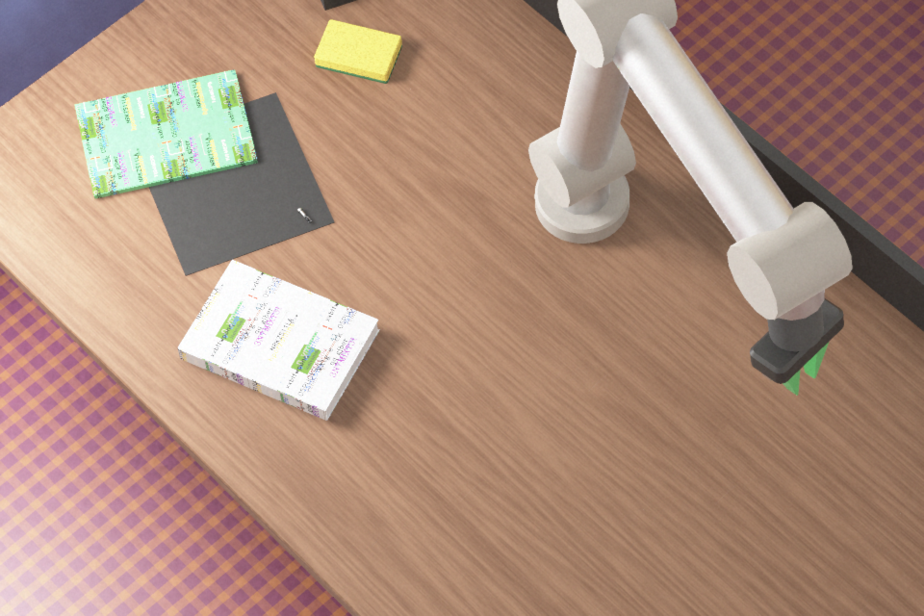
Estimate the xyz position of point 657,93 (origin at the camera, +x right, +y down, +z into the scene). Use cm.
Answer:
(24.4, -26.6, 345.7)

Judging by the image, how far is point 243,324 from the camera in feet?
12.88

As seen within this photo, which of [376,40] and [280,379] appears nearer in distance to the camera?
[280,379]

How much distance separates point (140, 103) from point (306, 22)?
287 mm

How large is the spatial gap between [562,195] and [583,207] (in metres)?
0.07

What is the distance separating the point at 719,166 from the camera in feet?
11.21

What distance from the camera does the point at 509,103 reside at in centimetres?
413.9

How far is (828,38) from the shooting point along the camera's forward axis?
492.3 cm

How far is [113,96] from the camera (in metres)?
4.16

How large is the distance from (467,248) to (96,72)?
2.125 feet

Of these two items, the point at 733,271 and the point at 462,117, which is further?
the point at 462,117

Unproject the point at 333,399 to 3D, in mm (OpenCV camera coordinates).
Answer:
(-179, 128, 3874)

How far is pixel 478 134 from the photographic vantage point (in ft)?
13.49

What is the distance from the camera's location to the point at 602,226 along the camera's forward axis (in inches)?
156.77

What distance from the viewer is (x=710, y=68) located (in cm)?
489.9

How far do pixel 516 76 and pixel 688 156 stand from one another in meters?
0.77

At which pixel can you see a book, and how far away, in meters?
[279, 340], 3.911 meters

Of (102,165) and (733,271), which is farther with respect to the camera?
(102,165)
